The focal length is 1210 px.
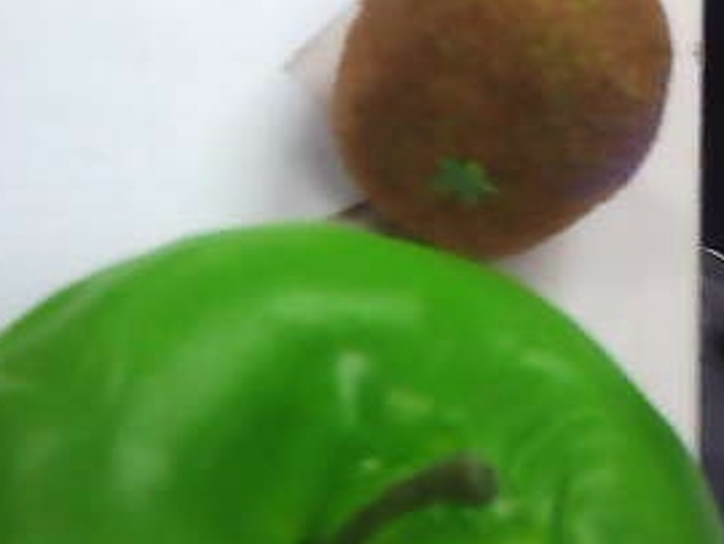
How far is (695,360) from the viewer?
0.716 feet

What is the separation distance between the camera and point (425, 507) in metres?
0.09

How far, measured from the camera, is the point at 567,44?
0.605 ft

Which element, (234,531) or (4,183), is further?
(4,183)

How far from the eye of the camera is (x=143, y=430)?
8.6 cm

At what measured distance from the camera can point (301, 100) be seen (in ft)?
0.76

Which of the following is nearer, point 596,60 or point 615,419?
point 615,419

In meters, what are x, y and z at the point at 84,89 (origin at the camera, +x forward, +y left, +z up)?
(0.218, 0.050, 0.033)

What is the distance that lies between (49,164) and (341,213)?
0.166 ft

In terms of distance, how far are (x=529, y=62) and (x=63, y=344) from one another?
0.358ft

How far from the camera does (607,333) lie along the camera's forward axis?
0.21m

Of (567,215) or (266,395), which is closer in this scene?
(266,395)

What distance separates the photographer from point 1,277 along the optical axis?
186mm

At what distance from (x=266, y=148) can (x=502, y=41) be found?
55 millimetres

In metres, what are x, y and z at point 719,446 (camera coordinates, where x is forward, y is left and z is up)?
(1.242, -0.359, -0.173)

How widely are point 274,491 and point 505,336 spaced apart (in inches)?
0.96

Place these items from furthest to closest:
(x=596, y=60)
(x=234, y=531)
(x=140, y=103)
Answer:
(x=140, y=103)
(x=596, y=60)
(x=234, y=531)

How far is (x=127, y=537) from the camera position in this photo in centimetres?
8.0

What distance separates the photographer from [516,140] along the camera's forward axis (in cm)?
18.5

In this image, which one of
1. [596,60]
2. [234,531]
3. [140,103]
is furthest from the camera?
[140,103]

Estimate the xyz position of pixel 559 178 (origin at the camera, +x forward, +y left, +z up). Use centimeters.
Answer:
(19.0, -3.1, 1.5)

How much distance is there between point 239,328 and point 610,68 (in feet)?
0.36
